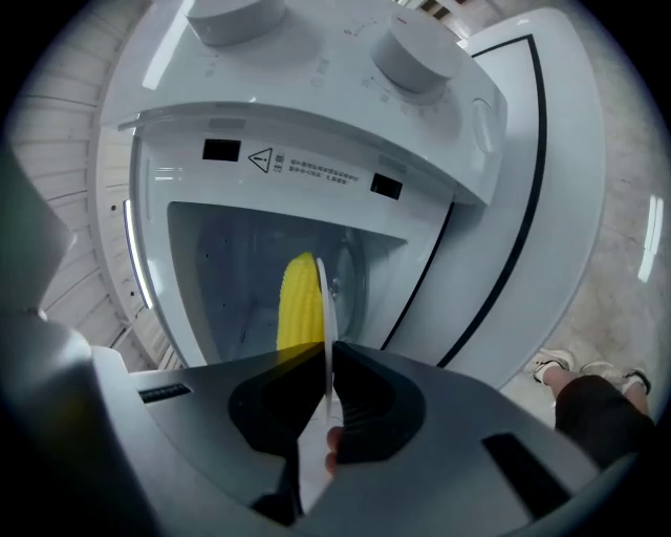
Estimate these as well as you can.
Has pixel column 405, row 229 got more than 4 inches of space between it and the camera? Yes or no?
yes

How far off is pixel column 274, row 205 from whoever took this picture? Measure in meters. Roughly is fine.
0.10 meters

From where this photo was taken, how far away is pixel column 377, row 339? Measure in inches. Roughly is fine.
8 inches

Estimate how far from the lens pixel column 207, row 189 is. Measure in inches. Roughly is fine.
3 inches

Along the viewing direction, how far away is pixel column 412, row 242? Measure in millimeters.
137 millimeters

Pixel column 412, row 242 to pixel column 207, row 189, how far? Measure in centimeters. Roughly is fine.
17 centimeters

